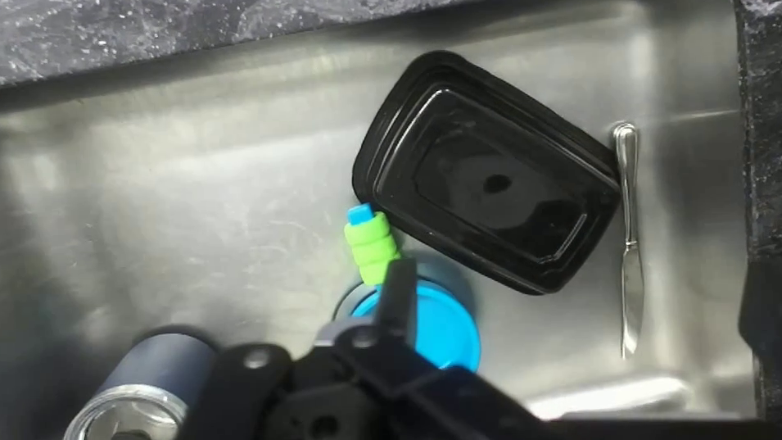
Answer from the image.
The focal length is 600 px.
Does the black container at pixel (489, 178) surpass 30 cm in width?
no
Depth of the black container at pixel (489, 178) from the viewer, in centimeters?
~46.6 cm
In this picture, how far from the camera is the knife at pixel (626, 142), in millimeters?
~514 mm
